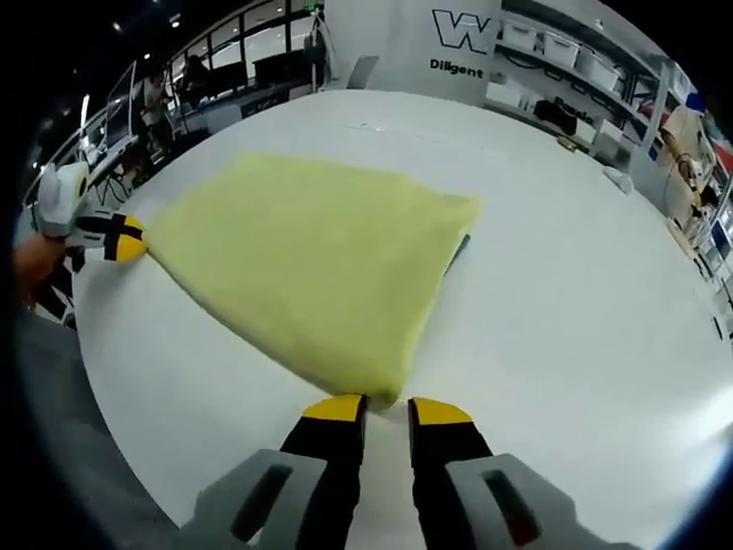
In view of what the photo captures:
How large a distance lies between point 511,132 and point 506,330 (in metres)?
0.63

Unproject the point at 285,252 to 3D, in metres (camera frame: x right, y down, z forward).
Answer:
(-0.072, -0.026, 0.172)

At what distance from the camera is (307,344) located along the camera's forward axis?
0.13 meters

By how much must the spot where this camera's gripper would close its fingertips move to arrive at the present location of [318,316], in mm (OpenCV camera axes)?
(-48, -38, 10)

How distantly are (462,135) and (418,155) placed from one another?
17.9cm

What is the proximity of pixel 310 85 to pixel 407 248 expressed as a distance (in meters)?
2.68

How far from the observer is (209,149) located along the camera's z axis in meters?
0.39

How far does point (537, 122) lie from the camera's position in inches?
47.66

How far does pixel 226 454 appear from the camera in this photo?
95 millimetres

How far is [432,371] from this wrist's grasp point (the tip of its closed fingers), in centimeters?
2.2

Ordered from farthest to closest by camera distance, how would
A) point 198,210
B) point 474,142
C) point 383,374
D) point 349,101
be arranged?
point 349,101 > point 474,142 > point 198,210 > point 383,374

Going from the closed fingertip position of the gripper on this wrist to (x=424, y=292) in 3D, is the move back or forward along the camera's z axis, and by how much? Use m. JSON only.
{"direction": "forward", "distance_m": 0.022}

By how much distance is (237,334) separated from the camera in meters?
0.14

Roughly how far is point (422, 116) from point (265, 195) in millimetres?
460

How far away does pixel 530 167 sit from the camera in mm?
340

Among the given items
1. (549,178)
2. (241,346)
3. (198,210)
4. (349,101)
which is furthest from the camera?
(349,101)

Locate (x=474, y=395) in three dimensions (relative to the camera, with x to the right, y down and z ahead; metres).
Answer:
(0.056, 0.065, 0.126)

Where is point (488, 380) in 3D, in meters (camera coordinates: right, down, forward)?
(0.067, 0.059, 0.132)

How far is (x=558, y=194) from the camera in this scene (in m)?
0.29

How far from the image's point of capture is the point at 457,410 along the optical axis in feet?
0.29

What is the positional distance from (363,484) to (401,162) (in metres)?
0.34

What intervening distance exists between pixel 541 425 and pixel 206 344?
0.767 feet

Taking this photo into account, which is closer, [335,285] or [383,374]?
[383,374]

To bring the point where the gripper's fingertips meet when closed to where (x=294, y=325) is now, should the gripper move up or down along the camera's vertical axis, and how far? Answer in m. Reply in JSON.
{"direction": "up", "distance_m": 0.032}

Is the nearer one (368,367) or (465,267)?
(368,367)

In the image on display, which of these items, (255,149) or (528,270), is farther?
(255,149)

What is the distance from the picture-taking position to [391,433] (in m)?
0.11
